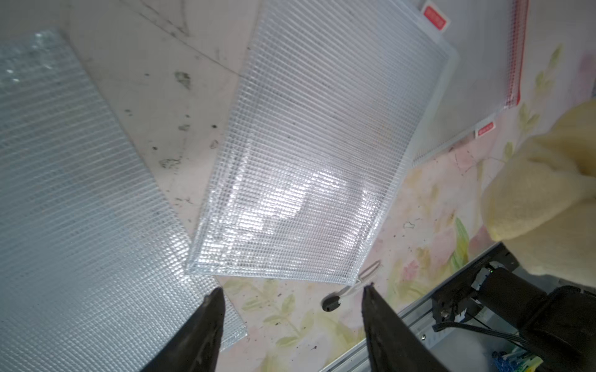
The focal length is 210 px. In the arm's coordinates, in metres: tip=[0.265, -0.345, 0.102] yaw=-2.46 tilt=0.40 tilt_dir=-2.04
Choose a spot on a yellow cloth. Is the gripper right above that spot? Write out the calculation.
Yellow cloth: at (539, 198)
Where the gripper would land: (257, 217)
Gap right in the image ≈ 0.138 m
Gap up in the image ≈ 0.034 m
Image right, in the arm's axes = (cos(yaw), sin(yaw)) = (cos(-2.46), sin(-2.46)) = (-0.777, -0.630)
Image up, in the arm's axes = (-sin(yaw), cos(yaw)) = (0.630, -0.777)
Move = gap right · image right + gap up · image up = 0.138 · (-0.777, -0.630) + 0.034 · (0.630, -0.777) = (-0.086, -0.113) m
Goal = tip + move = (0.265, -0.345) + (-0.086, -0.113) = (0.179, -0.458) m
Distance to move = √((-0.086)² + (-0.113)²) = 0.142 m
Lined up (within 0.02 m)? 0.142 ≥ 0.02, so no
